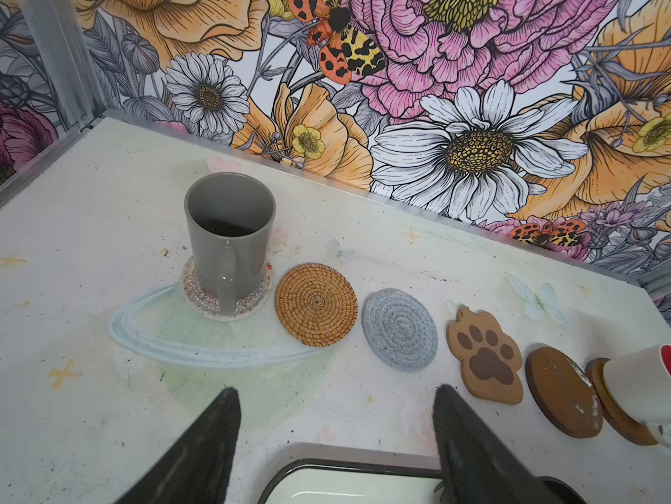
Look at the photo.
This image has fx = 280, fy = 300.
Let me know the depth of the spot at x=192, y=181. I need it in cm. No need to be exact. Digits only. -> 42
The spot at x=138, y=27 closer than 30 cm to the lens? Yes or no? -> No.
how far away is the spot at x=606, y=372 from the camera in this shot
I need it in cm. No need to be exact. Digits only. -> 43
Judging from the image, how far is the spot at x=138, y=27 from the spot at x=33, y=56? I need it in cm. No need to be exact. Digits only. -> 14
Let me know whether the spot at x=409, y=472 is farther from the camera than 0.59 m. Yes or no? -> No.
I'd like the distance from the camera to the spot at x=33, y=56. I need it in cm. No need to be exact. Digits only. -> 38
